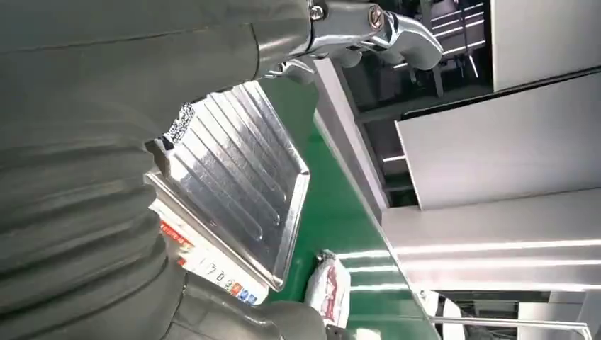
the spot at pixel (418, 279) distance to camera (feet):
8
